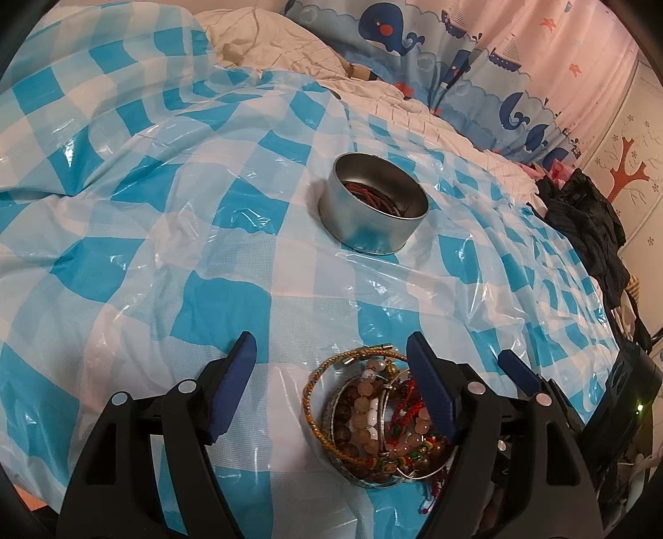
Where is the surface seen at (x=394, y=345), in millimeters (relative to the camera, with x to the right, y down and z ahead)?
(43, 50, 160)

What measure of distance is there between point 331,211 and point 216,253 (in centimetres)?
10.6

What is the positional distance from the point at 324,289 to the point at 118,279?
0.428 ft

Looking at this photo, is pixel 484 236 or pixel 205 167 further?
pixel 484 236

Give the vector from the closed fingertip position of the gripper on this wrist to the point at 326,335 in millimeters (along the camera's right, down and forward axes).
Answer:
(-1, 3, 15)

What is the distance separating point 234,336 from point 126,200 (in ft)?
0.50

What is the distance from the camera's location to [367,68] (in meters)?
0.80

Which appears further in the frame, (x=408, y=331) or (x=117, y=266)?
(x=408, y=331)

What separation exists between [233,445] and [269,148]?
0.845ft

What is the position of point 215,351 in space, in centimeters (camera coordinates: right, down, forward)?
(-5.4, 3.8, 10.8)

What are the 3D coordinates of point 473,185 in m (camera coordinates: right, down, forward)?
(0.338, -0.199, 0.506)

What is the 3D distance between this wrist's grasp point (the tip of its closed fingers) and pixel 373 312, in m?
0.05

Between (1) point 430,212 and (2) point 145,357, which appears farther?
(1) point 430,212

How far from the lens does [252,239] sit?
0.595 feet

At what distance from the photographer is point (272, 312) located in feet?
0.47

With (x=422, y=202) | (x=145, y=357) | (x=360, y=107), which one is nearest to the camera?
(x=145, y=357)

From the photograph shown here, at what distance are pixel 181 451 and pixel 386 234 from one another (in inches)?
8.05

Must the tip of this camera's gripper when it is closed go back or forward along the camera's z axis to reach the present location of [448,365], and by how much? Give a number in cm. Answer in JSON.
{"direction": "back", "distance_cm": 4.5}

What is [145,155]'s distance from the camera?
163mm

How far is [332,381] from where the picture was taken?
0.13 metres

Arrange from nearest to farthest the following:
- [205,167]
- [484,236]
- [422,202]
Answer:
[205,167] < [422,202] < [484,236]

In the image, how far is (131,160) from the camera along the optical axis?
157 mm

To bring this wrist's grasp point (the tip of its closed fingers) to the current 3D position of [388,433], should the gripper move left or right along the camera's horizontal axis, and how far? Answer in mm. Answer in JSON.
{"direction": "right", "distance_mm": 30}

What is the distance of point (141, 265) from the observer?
120 mm

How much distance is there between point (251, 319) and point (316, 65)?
957mm

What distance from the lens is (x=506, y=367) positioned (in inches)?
6.92

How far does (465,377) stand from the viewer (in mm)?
80
